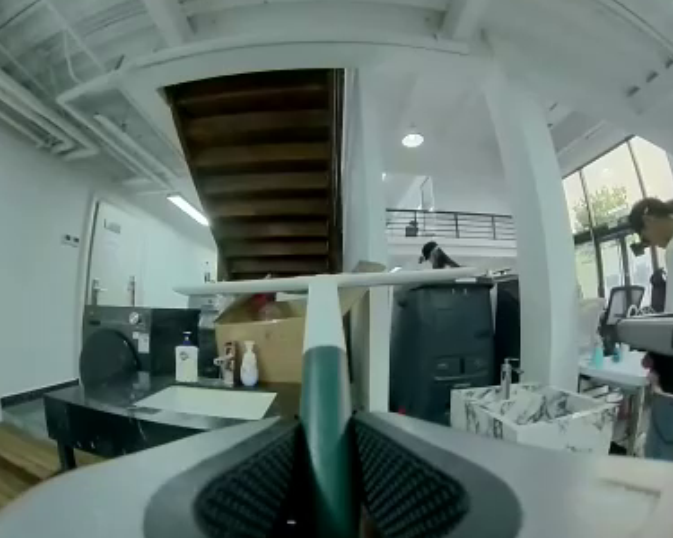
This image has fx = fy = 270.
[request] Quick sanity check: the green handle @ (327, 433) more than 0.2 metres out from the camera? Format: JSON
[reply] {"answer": false}
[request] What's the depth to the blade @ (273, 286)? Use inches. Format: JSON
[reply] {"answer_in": 6.5}
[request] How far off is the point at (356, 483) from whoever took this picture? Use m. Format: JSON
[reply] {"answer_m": 0.084}
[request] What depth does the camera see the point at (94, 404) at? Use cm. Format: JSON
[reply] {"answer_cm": 55.2}
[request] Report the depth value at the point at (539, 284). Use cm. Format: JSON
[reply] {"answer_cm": 120.7}
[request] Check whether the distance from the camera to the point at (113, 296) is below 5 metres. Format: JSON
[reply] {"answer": true}
